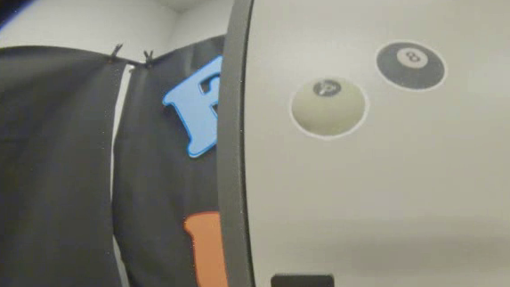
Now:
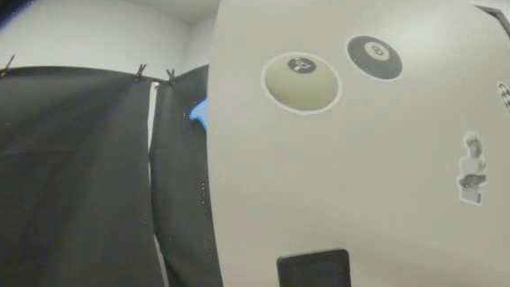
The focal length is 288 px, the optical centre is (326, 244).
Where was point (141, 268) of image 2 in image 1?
[99, 279]
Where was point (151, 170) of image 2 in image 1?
[115, 163]
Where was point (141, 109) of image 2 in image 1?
[111, 93]
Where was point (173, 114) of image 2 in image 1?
[145, 100]
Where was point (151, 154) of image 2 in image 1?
[116, 145]
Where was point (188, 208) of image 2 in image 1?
[153, 207]
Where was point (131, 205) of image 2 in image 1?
[89, 203]
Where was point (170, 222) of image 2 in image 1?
[133, 224]
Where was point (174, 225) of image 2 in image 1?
[137, 229]
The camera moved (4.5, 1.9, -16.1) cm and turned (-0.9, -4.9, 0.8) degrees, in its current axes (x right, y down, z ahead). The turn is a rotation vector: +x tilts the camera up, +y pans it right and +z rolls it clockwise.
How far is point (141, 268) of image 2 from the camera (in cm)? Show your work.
Match in image 1: (99, 279)
Lens distortion: too large to triangulate
Depth ≈ 85.3 cm
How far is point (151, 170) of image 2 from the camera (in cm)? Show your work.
Match in image 1: (115, 163)
Lens distortion: too large to triangulate
Depth ≈ 92.7 cm
